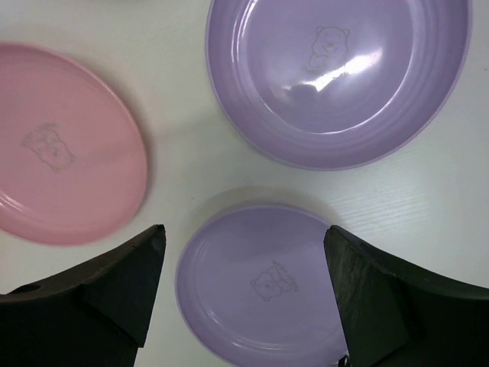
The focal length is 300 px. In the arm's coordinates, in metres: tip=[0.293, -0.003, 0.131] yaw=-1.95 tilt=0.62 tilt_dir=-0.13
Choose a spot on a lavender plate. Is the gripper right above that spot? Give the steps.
Lavender plate: at (328, 83)
Going straight down, the gripper lands at: (271, 171)
Offset right in the picture ~ 0.049 m
Offset up in the picture ~ 0.080 m
Picture right, in the arm's axes = (cos(yaw), sin(yaw)) = (cos(-1.95), sin(-1.95)) = (-0.370, -0.929)
Picture up, in the arm's axes = (-sin(yaw), cos(yaw)) = (0.929, -0.370)
Move = offset right * picture right + offset up * picture up = 0.049 * (-0.370, -0.929) + 0.080 * (0.929, -0.370) = (0.056, -0.075) m
Target = tip + move = (0.293, -0.003) + (0.056, -0.075) = (0.349, -0.078) m
Length of the move = sqrt(0.056**2 + (-0.075)**2) = 0.094 m
Lined up (within 0.02 m)? 0.094 >= 0.02, so no
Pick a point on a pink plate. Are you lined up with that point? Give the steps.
Pink plate: at (73, 166)
Going straight down, the gripper lands at: (271, 171)
Offset right in the picture ~ -0.206 m
Offset up in the picture ~ 0.001 m
Picture right, in the arm's axes = (cos(yaw), sin(yaw)) = (cos(-1.95), sin(-1.95)) = (-0.370, -0.929)
Picture up, in the arm's axes = (-sin(yaw), cos(yaw)) = (0.929, -0.370)
Move = offset right * picture right + offset up * picture up = -0.206 * (-0.370, -0.929) + 0.001 * (0.929, -0.370) = (0.077, 0.191) m
Target = tip + move = (0.293, -0.003) + (0.077, 0.191) = (0.370, 0.188) m
Length of the move = sqrt(0.077**2 + 0.191**2) = 0.206 m
Lined up (within 0.02 m)? 0.206 >= 0.02, so no
